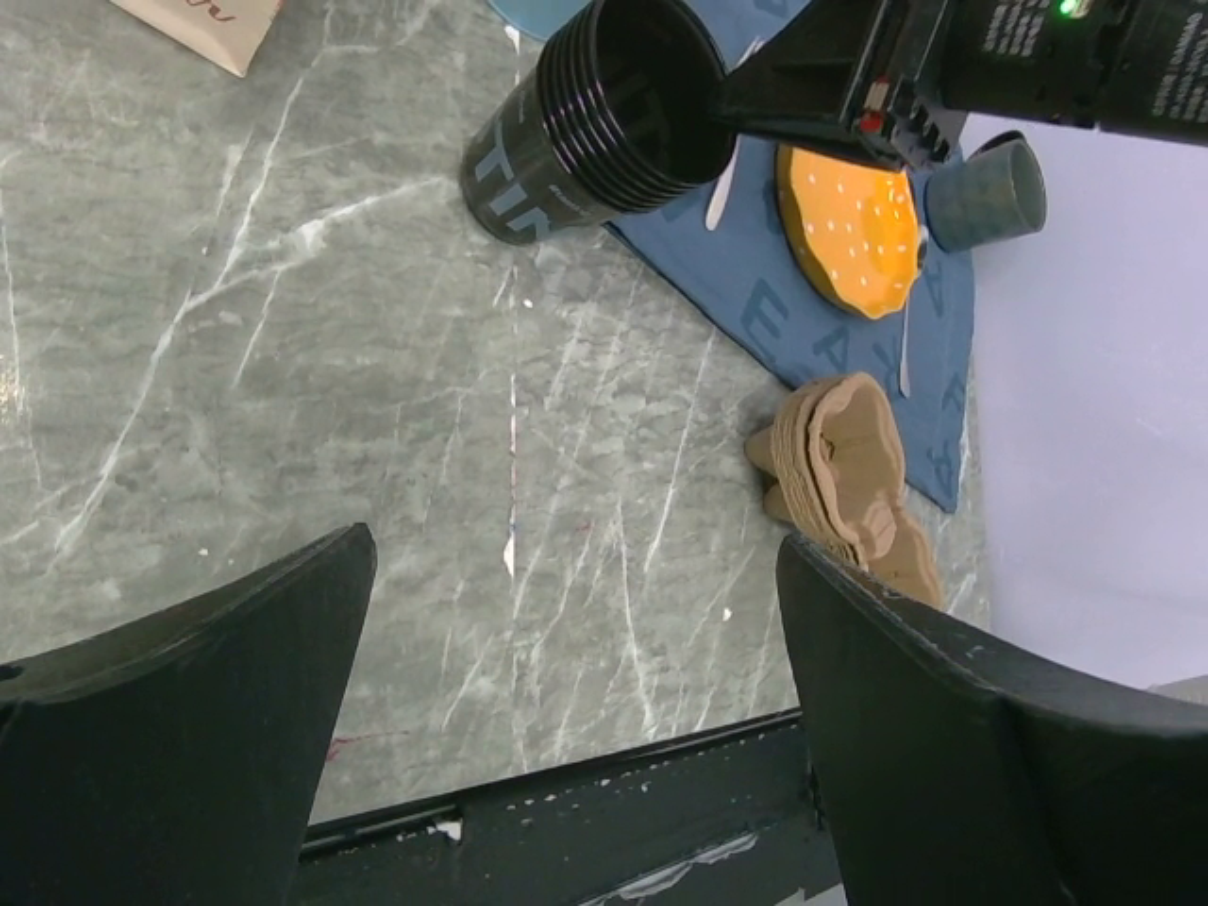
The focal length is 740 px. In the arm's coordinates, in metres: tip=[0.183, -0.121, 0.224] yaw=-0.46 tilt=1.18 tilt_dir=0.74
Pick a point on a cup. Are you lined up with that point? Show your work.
Cup: at (601, 136)
Spot straight below the gripper: (244, 555)
Gap right in the image ≈ 0.086 m
Gap up in the image ≈ 0.171 m
Image right, in the arm's axes = (cos(yaw), sin(yaw)) = (cos(-0.46), sin(-0.46)) = (0.896, -0.444)
Image up, in the arm's axes = (-sin(yaw), cos(yaw)) = (0.444, 0.896)
Move = gap right × image right + gap up × image up = 0.086 × (0.896, -0.444) + 0.171 × (0.444, 0.896) = (0.153, 0.115) m
Goal = tip + move = (0.183, -0.121) + (0.153, 0.115) = (0.336, -0.006) m
Length of the move = √(0.153² + 0.115²) = 0.191 m
Lined up (within 0.02 m)? 0.191 ≥ 0.02, so no
